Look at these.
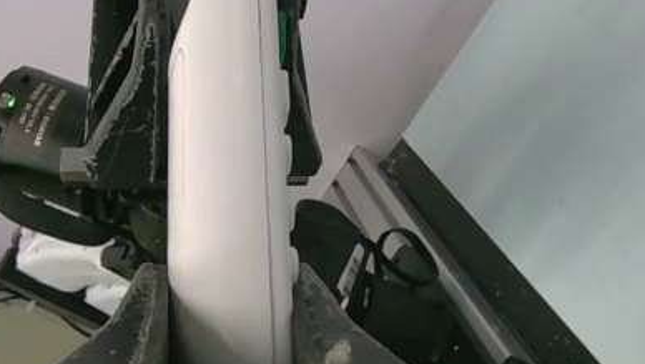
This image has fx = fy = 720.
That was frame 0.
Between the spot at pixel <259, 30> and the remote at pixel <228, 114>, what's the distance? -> 18 millimetres
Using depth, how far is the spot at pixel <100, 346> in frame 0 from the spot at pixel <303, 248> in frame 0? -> 295 millimetres
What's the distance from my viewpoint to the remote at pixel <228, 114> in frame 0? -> 126 millimetres
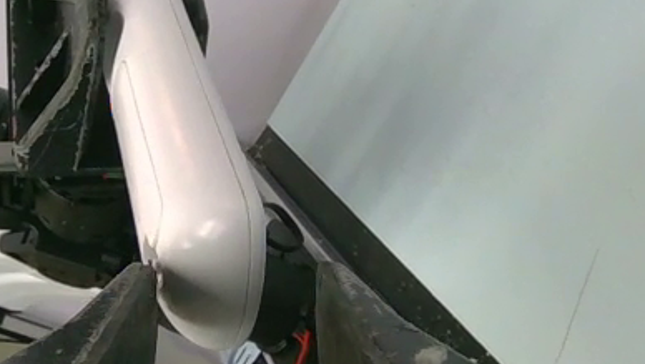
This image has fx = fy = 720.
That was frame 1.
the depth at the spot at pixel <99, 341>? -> 96 millimetres
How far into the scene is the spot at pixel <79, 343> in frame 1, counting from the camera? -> 95 millimetres
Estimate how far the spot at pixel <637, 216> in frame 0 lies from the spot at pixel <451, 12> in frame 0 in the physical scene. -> 371 millimetres
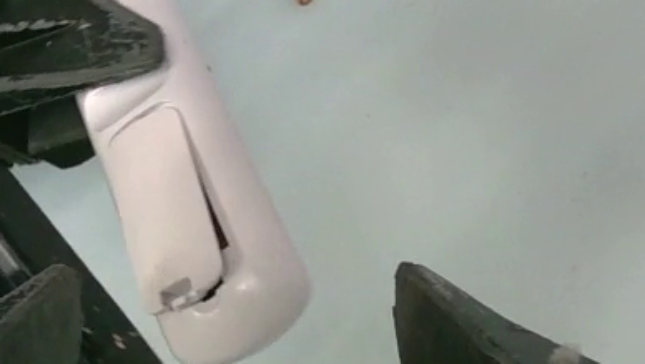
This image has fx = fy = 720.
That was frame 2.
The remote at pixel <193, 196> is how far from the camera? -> 197 millimetres
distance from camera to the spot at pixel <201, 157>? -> 203 millimetres
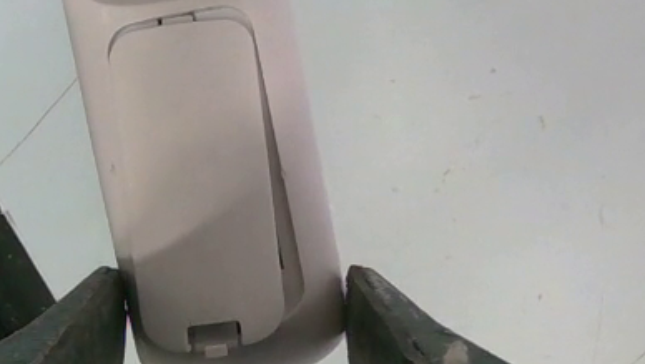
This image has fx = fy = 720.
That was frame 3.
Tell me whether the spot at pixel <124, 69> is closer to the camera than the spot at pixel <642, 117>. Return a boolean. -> true
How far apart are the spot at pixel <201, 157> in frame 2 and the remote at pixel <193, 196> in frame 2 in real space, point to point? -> 13 millimetres
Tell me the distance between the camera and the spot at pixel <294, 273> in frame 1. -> 497 millimetres
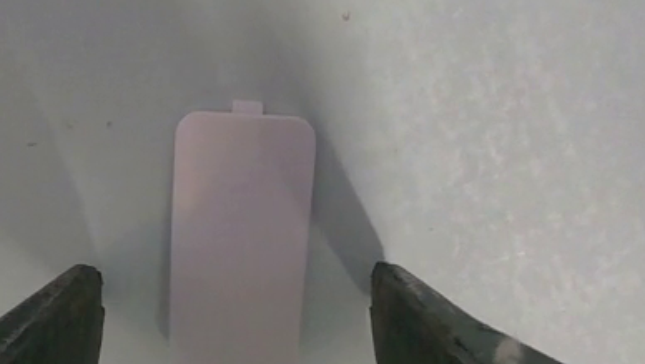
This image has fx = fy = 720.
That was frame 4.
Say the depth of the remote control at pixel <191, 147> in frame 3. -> 132 millimetres
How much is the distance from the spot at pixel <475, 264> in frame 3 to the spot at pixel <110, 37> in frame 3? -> 254 millimetres
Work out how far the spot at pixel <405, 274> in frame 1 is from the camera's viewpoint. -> 456 millimetres
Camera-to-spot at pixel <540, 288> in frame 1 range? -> 362 millimetres
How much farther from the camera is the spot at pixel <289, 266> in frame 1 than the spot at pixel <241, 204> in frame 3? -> 376 millimetres
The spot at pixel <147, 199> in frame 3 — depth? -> 131 millimetres
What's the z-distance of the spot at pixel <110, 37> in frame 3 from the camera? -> 131 millimetres
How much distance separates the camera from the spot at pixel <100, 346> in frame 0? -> 95 millimetres
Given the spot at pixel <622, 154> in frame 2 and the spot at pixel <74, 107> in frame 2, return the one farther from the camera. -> the spot at pixel <622, 154> in frame 2
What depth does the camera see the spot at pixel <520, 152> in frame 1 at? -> 415 millimetres
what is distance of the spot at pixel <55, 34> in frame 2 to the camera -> 221 millimetres
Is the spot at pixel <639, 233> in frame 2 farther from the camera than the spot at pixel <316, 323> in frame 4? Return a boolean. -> true
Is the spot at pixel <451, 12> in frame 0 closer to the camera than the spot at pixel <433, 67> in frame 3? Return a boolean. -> false
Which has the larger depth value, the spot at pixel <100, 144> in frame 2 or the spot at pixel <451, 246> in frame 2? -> the spot at pixel <451, 246> in frame 2
